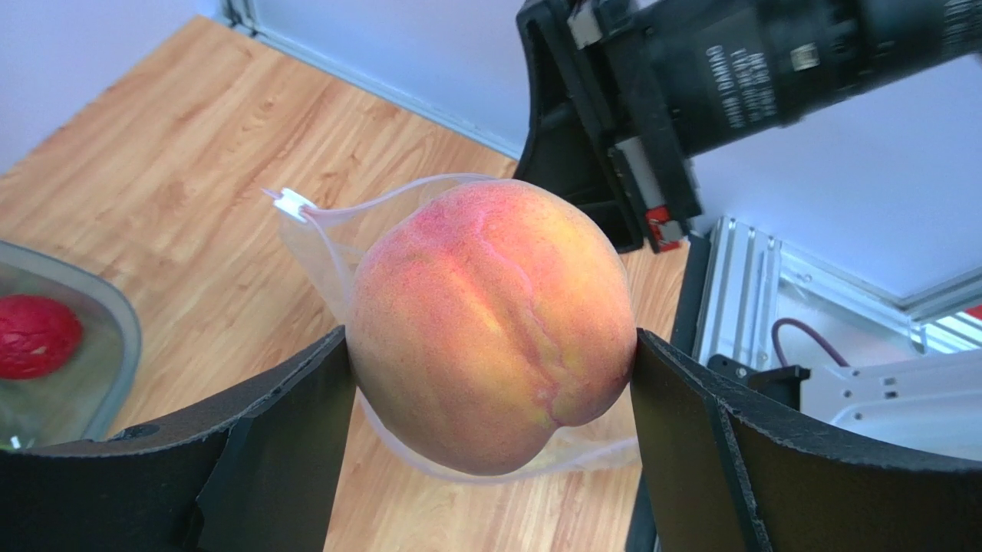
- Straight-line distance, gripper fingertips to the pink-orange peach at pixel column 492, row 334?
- It measures 3.7 cm.
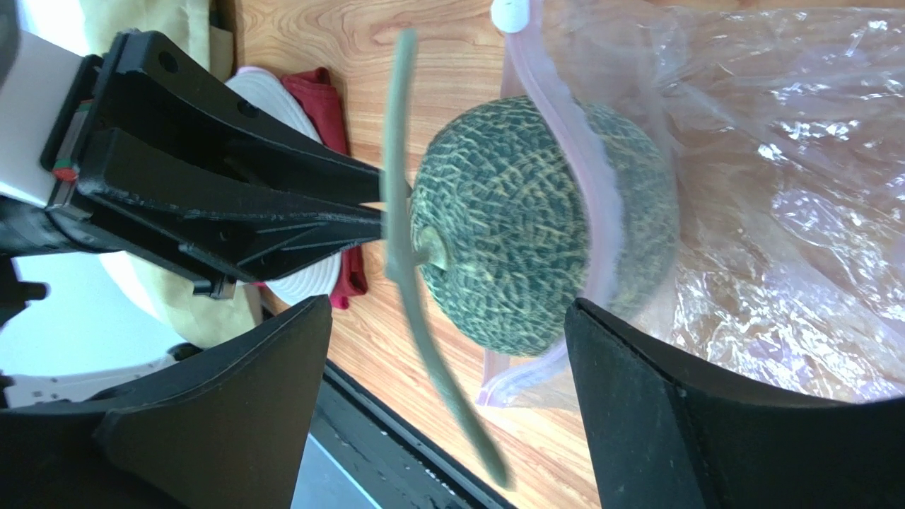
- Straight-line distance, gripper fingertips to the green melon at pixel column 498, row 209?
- It measures 4.3 cm.
